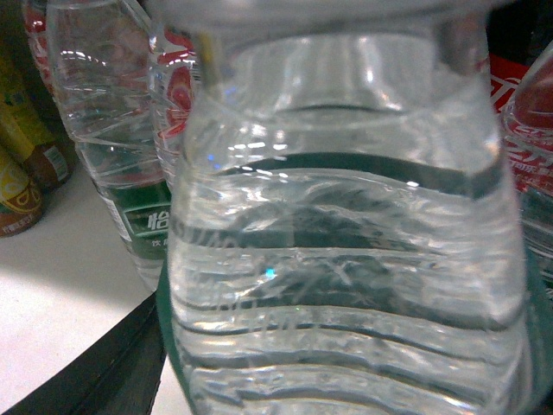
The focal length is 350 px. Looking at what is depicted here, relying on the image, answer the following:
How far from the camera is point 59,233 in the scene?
1.056 feet

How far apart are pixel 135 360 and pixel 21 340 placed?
234 mm

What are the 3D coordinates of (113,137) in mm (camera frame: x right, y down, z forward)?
(-80, -37, 162)

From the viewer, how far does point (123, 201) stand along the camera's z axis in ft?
0.604

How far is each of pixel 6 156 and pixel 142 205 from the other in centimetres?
22.0

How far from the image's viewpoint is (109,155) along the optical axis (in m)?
0.169

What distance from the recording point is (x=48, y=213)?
1.131 ft

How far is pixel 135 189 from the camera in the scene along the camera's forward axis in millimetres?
178

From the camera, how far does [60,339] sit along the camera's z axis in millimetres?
241

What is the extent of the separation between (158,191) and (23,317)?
177mm

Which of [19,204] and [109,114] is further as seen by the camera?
[19,204]

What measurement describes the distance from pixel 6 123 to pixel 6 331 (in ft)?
0.608

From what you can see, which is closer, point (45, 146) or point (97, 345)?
point (97, 345)

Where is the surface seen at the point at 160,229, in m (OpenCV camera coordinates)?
(-0.070, 0.008, 0.194)

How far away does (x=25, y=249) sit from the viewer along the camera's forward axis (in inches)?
12.16

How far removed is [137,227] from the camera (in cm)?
19.6

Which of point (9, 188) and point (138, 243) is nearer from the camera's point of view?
point (138, 243)

